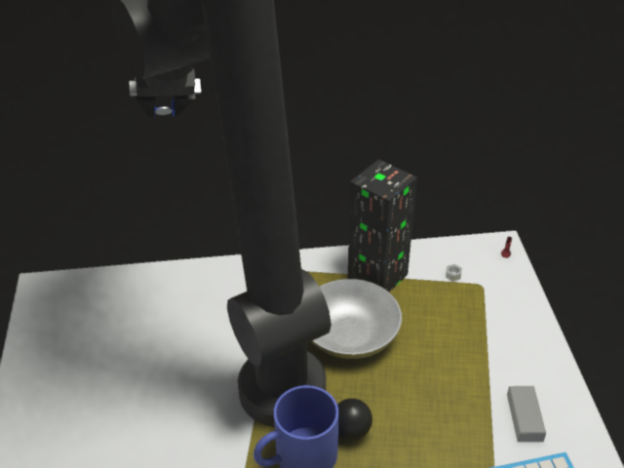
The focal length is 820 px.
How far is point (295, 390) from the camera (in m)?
1.09
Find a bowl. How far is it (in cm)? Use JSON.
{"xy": [359, 319], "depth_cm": 130.0}
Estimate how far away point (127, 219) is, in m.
2.59
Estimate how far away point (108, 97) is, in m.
3.13
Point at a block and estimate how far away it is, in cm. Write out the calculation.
Location: (526, 413)
Edge pixels: (520, 386), (532, 441)
Span in the image = sqrt((532 - 520)^2 + (441 - 386)^2) = 56 px
Actual span: about 8.2 cm
Depth = focal length * actual span / span in the image = 820 * 8.2 / 56 = 120.1 cm
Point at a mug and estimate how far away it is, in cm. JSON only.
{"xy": [303, 420], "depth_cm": 113.8}
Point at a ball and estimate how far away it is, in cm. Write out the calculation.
Location: (354, 419)
Edge pixels: (354, 398), (355, 439)
Span in the image = sqrt((355 - 354)^2 + (439 - 398)^2) = 41 px
Actual span: about 5.4 cm
Depth = focal length * actual span / span in the image = 820 * 5.4 / 41 = 108.0 cm
